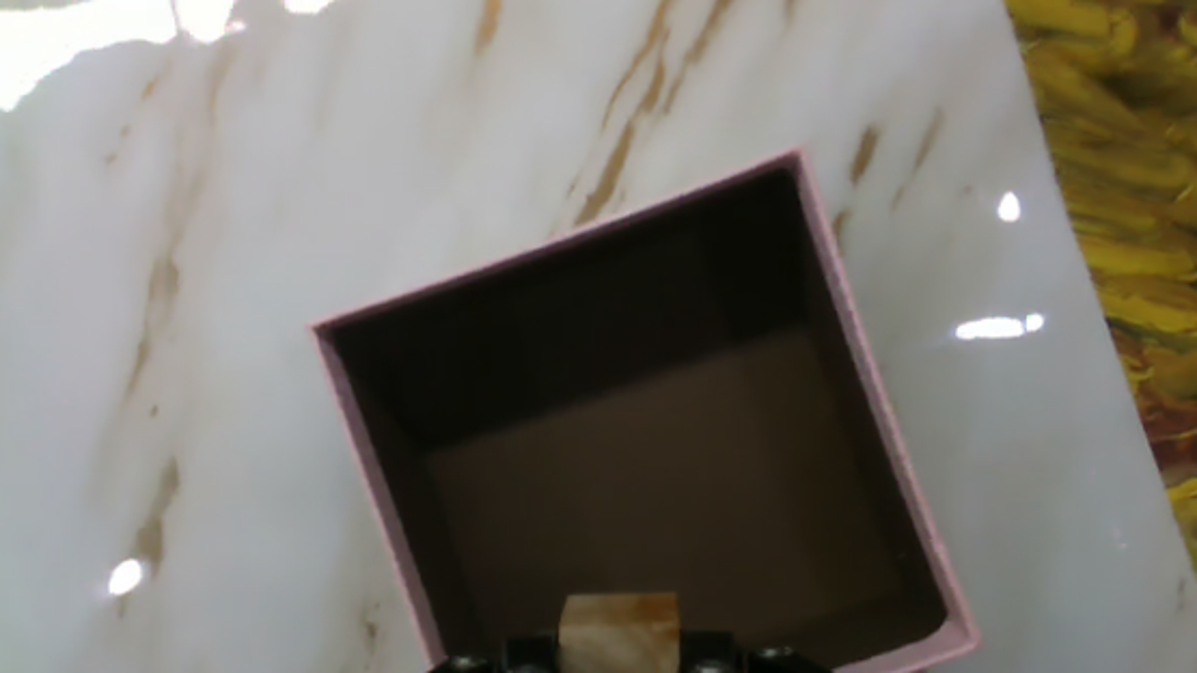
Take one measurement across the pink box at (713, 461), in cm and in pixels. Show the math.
True size: about 14.3 cm
Opposite edges: (401, 575), (886, 399)
Apparent size = sqrt((886 - 401)^2 + (575 - 399)^2) = 516 px
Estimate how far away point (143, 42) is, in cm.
33.6
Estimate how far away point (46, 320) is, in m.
0.336
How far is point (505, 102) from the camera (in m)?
0.336
